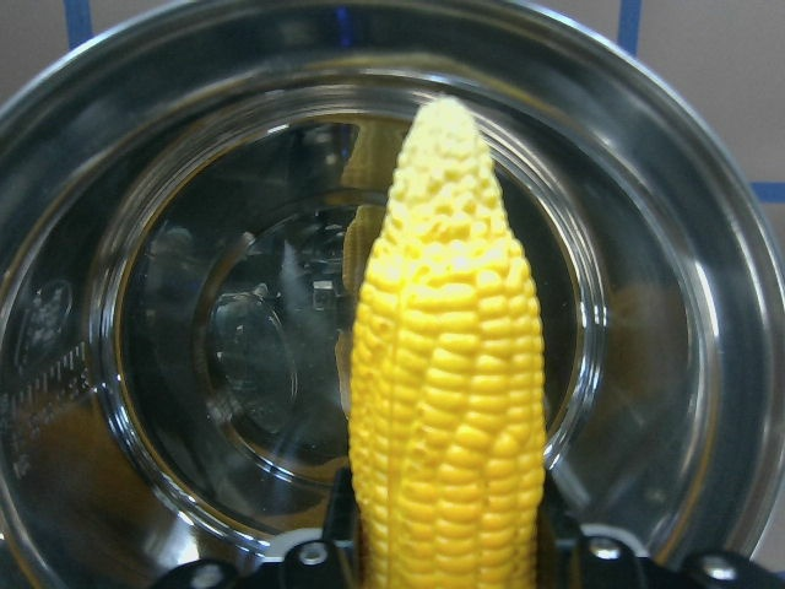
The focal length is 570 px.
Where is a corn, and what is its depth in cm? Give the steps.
Pixel: (448, 430)
Opposite edges: (353, 343), (542, 343)
Span in pixels = 542 - 353 = 189 px
Actual span: about 4.1 cm
Distance from the camera = focal length * actual span / span in pixels = 570 * 4.1 / 189 = 12.4 cm
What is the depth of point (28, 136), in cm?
12.4
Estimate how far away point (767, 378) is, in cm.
16.1
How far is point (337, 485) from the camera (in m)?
0.144
